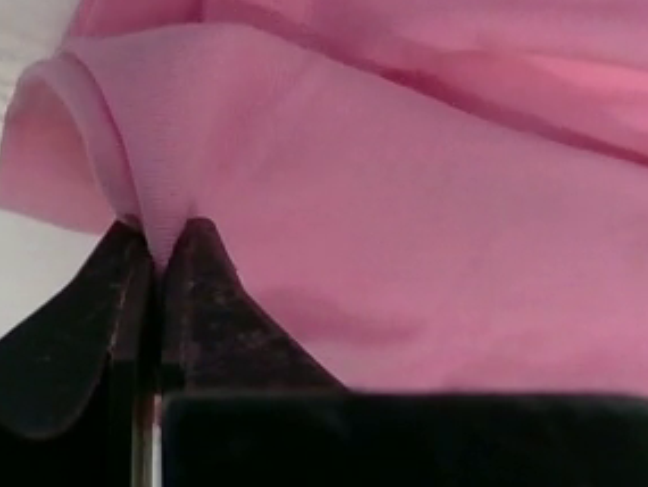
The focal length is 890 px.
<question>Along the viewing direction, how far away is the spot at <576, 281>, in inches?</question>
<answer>8.8</answer>
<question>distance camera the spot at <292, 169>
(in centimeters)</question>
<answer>19.8</answer>
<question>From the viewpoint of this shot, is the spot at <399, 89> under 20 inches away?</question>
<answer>Yes.</answer>
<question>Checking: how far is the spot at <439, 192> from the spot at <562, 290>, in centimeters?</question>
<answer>4.1</answer>
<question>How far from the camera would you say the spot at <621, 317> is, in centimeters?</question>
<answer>23.1</answer>
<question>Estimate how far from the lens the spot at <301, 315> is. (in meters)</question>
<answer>0.218</answer>
